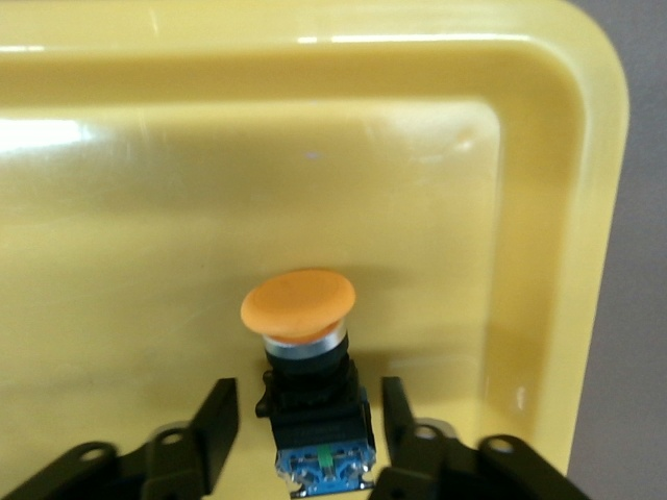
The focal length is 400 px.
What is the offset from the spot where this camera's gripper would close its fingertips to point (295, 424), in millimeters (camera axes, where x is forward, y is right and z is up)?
(-22, -3, -1)

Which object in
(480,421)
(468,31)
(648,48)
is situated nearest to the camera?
(468,31)

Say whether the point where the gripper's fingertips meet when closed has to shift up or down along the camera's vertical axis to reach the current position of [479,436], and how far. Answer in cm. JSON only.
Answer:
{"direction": "down", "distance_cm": 2.0}

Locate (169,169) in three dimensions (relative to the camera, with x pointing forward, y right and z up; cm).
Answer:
(14.1, -5.9, 2.9)

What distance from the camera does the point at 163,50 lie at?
112 mm

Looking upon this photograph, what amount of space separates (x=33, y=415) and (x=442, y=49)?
0.684 ft

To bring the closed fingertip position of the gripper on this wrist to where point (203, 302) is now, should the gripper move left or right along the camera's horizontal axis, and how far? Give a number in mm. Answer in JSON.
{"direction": "left", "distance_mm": 40}

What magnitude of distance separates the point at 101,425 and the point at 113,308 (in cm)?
5.6

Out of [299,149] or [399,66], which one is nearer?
[399,66]

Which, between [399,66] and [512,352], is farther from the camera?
[512,352]

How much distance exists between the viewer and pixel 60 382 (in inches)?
6.46

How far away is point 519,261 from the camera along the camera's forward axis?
0.141 meters

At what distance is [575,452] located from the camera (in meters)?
0.177

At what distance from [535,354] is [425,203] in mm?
65

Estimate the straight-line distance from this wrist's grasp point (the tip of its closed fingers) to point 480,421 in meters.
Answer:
0.073

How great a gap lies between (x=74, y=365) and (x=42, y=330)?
1.8cm

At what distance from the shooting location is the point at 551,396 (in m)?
0.141

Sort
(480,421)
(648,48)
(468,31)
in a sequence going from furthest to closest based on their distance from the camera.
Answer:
(480,421) → (648,48) → (468,31)

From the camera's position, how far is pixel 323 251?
0.150 m

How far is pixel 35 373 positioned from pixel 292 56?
0.160 metres

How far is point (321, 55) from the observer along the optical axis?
11.4 centimetres

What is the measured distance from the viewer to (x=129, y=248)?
0.489 ft

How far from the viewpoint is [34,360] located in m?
0.161

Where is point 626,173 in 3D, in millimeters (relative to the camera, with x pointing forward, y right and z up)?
(143, 104, 28)

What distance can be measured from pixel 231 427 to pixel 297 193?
0.090 m

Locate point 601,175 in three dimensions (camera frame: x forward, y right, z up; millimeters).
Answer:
(118, 79, 23)

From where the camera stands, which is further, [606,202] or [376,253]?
[376,253]
